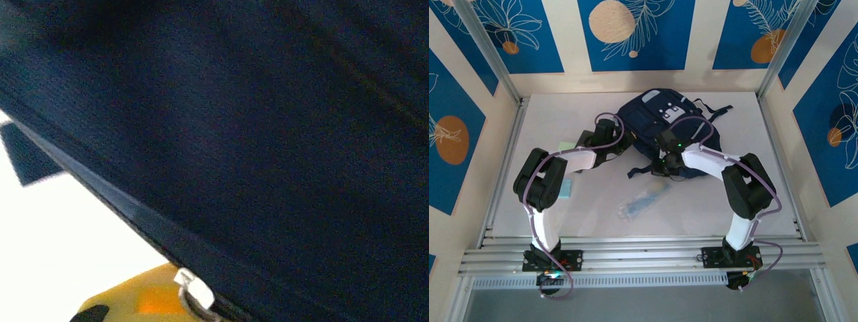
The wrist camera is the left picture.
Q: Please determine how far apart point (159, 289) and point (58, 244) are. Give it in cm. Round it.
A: About 12 centimetres.
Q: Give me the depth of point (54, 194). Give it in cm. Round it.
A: About 16 centimetres.
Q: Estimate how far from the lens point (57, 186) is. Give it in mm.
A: About 159 millimetres.
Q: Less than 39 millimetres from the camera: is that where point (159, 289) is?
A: No.
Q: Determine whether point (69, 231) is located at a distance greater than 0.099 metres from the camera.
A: Yes.
